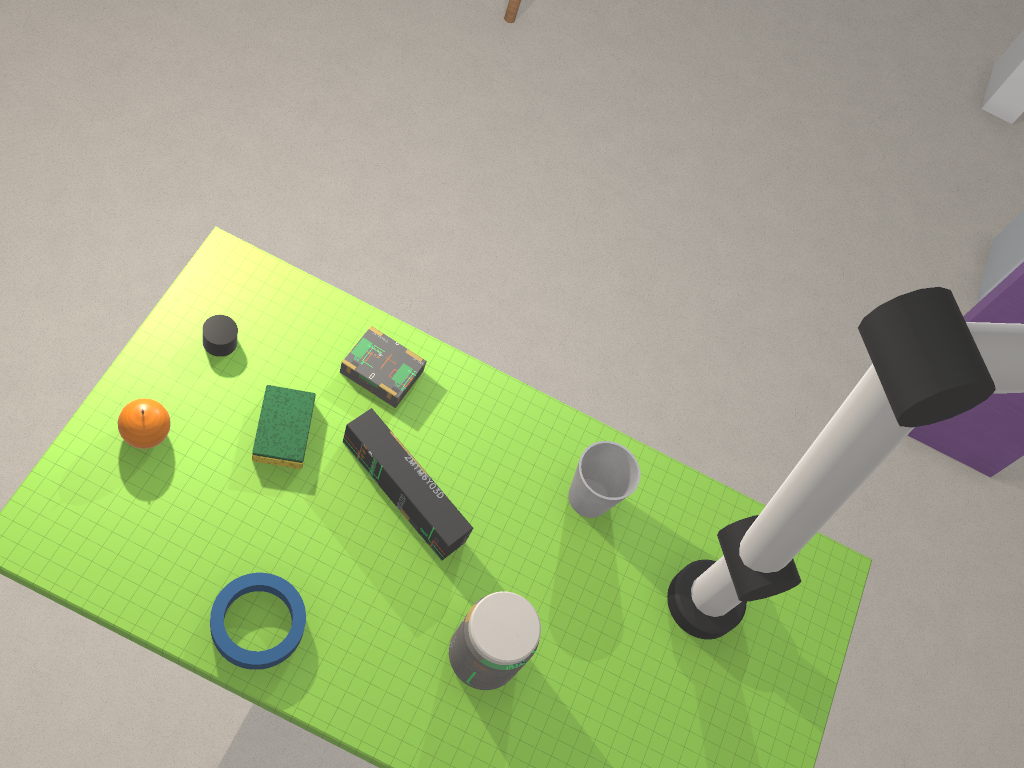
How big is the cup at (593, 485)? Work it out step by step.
Actual size ≈ 10.0 cm
Edge pixels: (572, 507), (628, 451)
Size in the image = √((628 − 572)² + (507 − 451)²) = 79 px
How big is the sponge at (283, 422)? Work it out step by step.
Actual size ≈ 9.8 cm
Edge pixels: (276, 464), (290, 389)
Size in the image = √((290 − 276)² + (464 − 389)²) = 76 px
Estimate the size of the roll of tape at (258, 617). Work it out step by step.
Actual size ≈ 10.8 cm
Edge pixels: (258, 573), (258, 669)
Size in the image = 669 − 573 = 96 px
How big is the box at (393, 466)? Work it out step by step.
Actual size ≈ 20.1 cm
Edge pixels: (354, 420), (459, 546)
Size in the image = √((459 − 354)² + (546 − 420)²) = 164 px
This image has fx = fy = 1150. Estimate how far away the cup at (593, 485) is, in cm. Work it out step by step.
Distance = focal length × actual size ÷ size in the image = 1150 × 10.0 ÷ 79 = 145.6 cm
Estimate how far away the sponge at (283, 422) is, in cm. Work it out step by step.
Distance = focal length × actual size ÷ size in the image = 1150 × 9.8 ÷ 76 = 148.3 cm
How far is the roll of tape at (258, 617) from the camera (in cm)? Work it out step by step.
Distance = focal length × actual size ÷ size in the image = 1150 × 10.8 ÷ 96 = 129.4 cm
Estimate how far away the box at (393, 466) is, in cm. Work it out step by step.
Distance = focal length × actual size ÷ size in the image = 1150 × 20.1 ÷ 164 = 140.9 cm
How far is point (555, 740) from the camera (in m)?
1.323
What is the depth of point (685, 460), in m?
2.398
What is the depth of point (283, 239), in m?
2.428
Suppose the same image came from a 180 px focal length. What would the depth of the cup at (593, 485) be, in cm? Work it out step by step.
Distance = focal length × actual size ÷ size in the image = 180 × 10.0 ÷ 79 = 22.8 cm
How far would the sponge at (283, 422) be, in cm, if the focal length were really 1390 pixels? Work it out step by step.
Distance = focal length × actual size ÷ size in the image = 1390 × 9.8 ÷ 76 = 179.2 cm
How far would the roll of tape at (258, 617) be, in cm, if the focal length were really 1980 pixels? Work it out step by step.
Distance = focal length × actual size ÷ size in the image = 1980 × 10.8 ÷ 96 = 222.8 cm
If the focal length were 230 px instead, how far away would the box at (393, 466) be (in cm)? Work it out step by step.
Distance = focal length × actual size ÷ size in the image = 230 × 20.1 ÷ 164 = 28.2 cm
